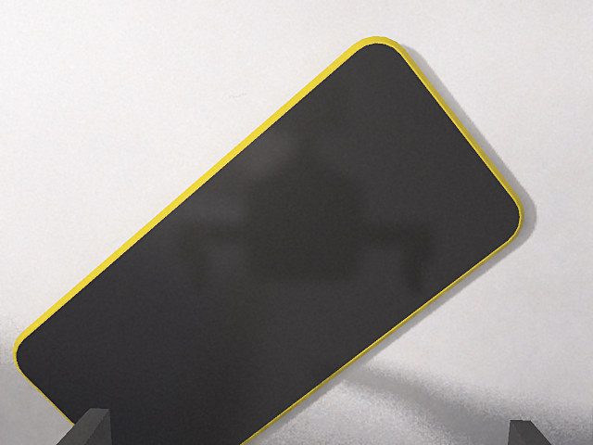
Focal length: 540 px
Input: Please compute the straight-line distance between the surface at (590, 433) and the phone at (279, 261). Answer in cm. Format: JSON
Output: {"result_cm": 11.6}
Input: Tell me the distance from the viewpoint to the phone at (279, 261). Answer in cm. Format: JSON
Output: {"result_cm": 15.6}
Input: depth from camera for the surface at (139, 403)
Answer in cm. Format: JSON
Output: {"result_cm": 16.6}
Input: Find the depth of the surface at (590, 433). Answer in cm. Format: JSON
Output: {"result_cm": 17.5}
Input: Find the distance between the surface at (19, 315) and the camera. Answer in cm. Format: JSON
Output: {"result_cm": 17.0}
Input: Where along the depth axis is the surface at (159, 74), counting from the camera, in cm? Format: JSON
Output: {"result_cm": 15.4}
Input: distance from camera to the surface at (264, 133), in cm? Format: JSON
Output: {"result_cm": 14.9}
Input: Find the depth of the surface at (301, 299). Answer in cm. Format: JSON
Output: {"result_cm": 15.8}
